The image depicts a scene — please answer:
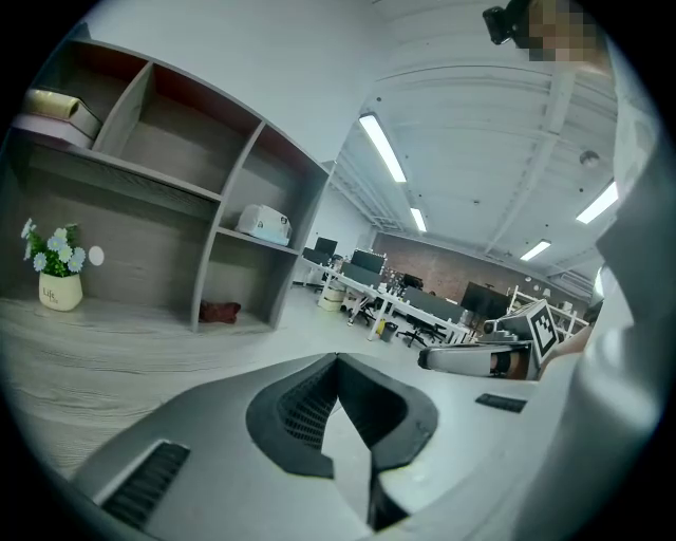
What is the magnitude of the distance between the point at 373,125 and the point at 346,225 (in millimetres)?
3293

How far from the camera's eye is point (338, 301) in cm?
345.8

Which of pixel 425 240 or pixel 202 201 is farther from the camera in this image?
pixel 425 240

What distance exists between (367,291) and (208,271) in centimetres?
237.5

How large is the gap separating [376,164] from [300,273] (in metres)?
3.080

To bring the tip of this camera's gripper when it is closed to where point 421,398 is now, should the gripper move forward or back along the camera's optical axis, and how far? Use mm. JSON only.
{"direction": "back", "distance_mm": 63}

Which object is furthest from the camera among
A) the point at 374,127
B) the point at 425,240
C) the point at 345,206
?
the point at 425,240

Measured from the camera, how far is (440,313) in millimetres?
1990

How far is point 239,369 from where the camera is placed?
11.36 inches

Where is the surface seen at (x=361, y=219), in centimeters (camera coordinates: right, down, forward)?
(72.1, -164.6, 504.3)

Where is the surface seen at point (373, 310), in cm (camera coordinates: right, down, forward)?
(74.3, 90.1, 341.0)

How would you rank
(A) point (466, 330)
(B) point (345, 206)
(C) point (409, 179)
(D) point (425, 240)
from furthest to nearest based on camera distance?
1. (D) point (425, 240)
2. (B) point (345, 206)
3. (C) point (409, 179)
4. (A) point (466, 330)

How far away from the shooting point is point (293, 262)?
51.3 cm

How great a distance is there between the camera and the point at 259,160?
16.28 inches

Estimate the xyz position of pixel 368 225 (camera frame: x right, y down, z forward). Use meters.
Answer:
(0.980, -1.519, 5.338)

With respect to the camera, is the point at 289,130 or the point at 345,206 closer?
the point at 289,130

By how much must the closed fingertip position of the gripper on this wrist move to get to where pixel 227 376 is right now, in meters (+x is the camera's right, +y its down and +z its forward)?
(-0.243, 0.172, 0.146)

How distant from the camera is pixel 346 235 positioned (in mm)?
4737

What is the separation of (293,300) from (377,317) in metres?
1.653

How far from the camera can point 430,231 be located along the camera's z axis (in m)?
4.572

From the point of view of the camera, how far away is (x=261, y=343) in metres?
0.409

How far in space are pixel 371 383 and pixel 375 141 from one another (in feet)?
7.244

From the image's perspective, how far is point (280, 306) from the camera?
0.519 metres

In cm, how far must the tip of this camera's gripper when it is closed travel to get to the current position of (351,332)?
267.9

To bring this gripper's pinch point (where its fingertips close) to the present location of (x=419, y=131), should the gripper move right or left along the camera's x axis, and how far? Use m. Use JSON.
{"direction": "right", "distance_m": 1.046}

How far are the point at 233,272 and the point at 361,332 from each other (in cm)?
264.8

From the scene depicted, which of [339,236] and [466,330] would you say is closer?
[466,330]
